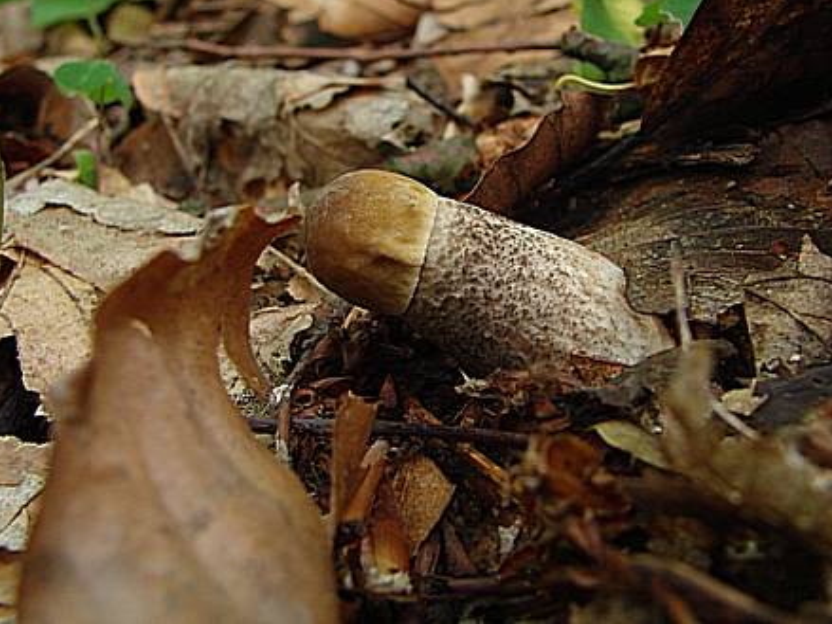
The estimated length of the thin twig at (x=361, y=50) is 10.7 centimetres.
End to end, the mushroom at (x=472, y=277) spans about 7.1 centimetres.
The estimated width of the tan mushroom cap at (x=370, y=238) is 2.5 centimetres.
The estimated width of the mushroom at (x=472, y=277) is 2.6 centimetres.
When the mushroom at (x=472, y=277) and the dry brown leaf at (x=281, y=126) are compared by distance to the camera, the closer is the mushroom.
